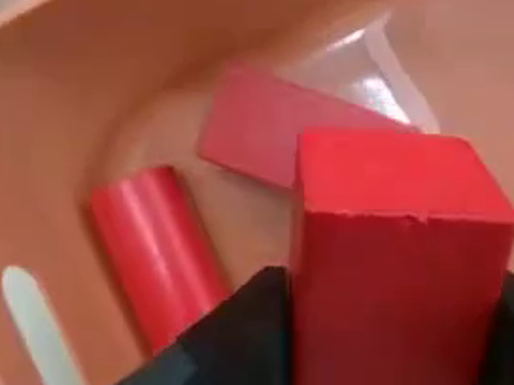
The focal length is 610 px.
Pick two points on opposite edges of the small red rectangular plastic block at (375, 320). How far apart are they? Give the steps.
Real size ~ 2.8 cm
Edges: (293, 315), (489, 328)
Size in pixels = sqrt((489 - 293)**2 + (328 - 315)**2) = 196 px
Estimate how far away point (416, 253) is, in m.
0.080
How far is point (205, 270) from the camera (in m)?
0.185
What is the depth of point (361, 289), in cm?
8.3
